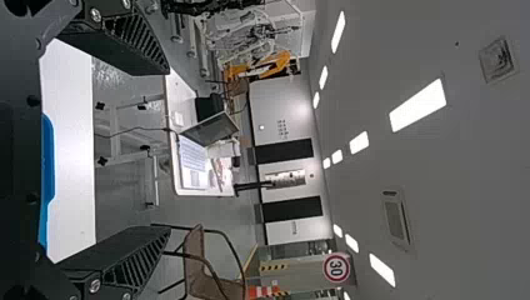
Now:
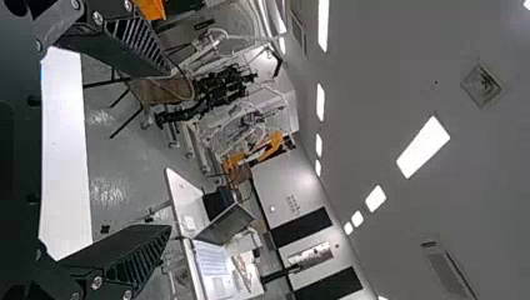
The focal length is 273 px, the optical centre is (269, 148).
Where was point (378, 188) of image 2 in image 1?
[364, 134]
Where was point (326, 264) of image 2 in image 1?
[297, 188]
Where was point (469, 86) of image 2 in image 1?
[485, 57]
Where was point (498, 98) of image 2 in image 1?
[507, 76]
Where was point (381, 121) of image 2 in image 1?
[390, 70]
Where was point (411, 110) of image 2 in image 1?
[422, 67]
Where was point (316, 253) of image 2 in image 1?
[291, 177]
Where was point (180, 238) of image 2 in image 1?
[168, 130]
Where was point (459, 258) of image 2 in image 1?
[410, 209]
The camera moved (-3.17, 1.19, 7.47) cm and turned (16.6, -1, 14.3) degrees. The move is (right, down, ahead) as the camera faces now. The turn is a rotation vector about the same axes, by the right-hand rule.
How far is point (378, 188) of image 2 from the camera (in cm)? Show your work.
Same point in image 1: (364, 134)
Lens distortion: small
With the camera's turn undone = (364, 134) rotated by (-16.6, 1, -14.3) degrees = (374, 189)
Parallax in x = 374 - 378 = -4 px, too small to triangulate
Depth by eye: about 480.6 cm
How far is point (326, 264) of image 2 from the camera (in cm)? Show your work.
Same point in image 1: (297, 188)
Lens distortion: small
With the camera's turn undone = (297, 188) rotated by (-16.6, 1, -14.3) degrees = (325, 264)
Parallax in x = 325 - 326 = -1 px, too small to triangulate
Depth by eye: about 867.7 cm
